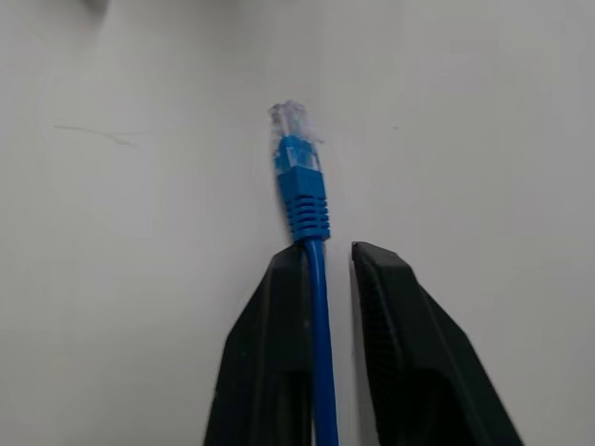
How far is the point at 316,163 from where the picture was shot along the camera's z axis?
0.332 ft

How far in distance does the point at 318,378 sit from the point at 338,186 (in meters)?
0.06

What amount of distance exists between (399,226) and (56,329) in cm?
9.4

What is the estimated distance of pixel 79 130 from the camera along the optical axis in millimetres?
102

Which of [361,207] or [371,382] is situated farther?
[361,207]

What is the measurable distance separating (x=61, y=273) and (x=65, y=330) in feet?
0.04

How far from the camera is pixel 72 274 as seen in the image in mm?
91

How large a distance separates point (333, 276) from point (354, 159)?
38 millimetres

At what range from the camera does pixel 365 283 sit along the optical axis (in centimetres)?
8.1

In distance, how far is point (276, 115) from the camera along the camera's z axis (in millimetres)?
115

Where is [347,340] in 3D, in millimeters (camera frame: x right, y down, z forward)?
(13, 30, 96)

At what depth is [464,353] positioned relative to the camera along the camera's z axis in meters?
0.06

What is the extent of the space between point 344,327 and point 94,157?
0.265ft

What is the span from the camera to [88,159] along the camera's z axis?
0.10 m

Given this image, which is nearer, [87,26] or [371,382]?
[371,382]

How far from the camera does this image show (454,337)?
66mm

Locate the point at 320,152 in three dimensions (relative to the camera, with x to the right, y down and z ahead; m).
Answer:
(0.007, -0.022, 0.115)

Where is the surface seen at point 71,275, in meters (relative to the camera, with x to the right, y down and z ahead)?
(-0.055, 0.013, 0.090)

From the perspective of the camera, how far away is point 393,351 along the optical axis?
0.210 feet

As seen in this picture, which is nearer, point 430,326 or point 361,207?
point 430,326
